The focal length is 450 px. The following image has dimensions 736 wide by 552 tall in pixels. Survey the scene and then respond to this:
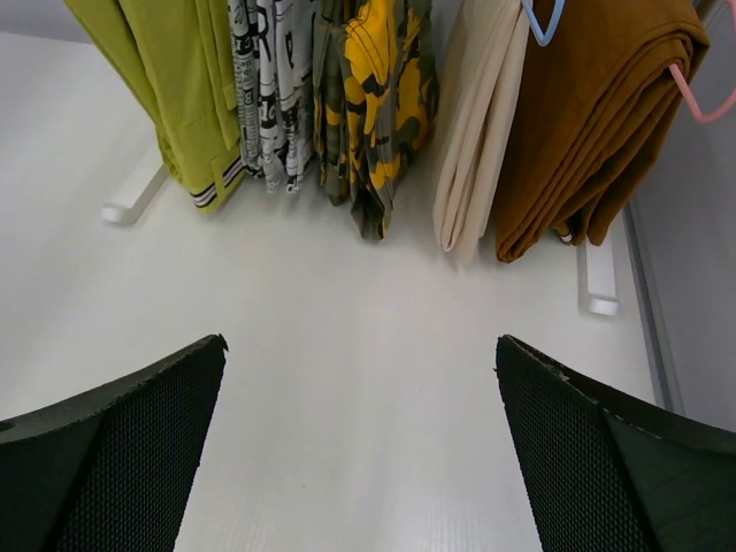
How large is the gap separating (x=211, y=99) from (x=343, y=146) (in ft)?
0.452

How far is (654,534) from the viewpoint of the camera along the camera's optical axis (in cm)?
6.9

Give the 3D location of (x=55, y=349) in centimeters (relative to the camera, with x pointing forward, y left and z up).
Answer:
(43.8, 30.6, -6.8)

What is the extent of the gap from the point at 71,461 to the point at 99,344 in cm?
42.9

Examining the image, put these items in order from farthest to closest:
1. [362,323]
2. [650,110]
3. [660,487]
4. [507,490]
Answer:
1. [362,323]
2. [507,490]
3. [650,110]
4. [660,487]

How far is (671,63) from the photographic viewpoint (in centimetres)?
27.8

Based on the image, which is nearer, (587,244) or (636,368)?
(636,368)

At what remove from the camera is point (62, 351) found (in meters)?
0.436

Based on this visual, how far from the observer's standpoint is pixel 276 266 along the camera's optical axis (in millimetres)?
498

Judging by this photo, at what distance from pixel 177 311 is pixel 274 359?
117mm

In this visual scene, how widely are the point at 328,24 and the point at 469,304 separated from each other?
0.972 feet

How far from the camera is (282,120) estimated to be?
0.438 m

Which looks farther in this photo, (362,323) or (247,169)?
(247,169)

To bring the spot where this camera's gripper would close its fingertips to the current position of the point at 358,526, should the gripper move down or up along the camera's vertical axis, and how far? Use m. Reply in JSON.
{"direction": "down", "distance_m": 0.183}

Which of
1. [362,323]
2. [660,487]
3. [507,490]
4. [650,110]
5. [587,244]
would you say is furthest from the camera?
[587,244]

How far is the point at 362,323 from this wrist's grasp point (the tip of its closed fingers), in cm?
31.8

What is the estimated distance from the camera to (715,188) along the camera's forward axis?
45.2cm

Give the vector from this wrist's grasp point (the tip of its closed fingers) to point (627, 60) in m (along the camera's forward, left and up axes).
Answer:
(0.144, -0.175, 0.165)

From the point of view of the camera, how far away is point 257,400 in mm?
419

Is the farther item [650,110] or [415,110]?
[415,110]

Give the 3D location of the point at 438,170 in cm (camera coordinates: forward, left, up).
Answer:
(44.1, -6.9, 10.7)

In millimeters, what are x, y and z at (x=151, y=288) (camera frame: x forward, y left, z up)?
(477, 230, -9)

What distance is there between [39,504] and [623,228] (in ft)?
1.987

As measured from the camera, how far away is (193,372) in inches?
4.82

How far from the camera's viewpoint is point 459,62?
42.1cm

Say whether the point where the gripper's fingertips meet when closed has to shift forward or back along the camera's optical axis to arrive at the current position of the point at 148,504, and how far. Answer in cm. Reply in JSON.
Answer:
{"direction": "back", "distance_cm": 5.1}

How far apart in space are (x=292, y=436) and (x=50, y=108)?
575 mm
